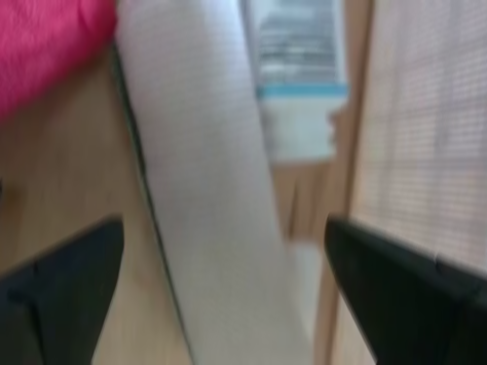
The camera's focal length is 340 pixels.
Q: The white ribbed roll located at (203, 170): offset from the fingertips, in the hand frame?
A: Left: 0.010 metres / up: 0.015 metres / forward: 0.022 metres
